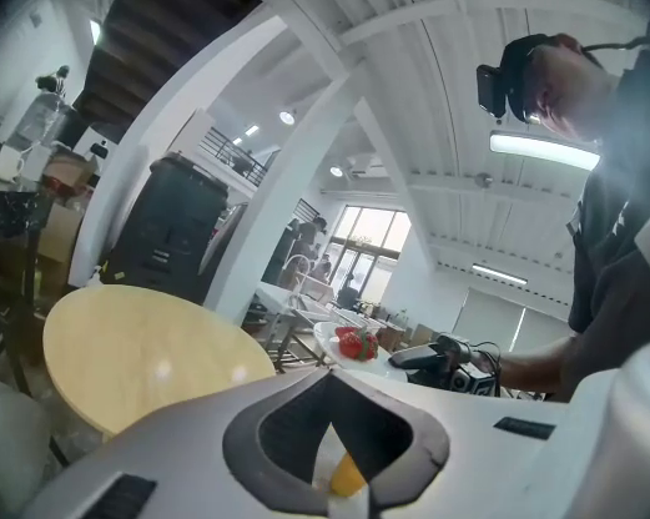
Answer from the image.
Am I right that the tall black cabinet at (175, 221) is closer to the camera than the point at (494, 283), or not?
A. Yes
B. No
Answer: A
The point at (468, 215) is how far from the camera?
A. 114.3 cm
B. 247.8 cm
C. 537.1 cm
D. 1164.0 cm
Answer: B
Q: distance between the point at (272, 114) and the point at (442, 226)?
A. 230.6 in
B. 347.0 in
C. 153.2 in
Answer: A
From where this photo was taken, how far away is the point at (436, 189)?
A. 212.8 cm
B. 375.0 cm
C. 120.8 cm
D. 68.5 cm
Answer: A
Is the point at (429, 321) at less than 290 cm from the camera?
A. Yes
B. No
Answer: B
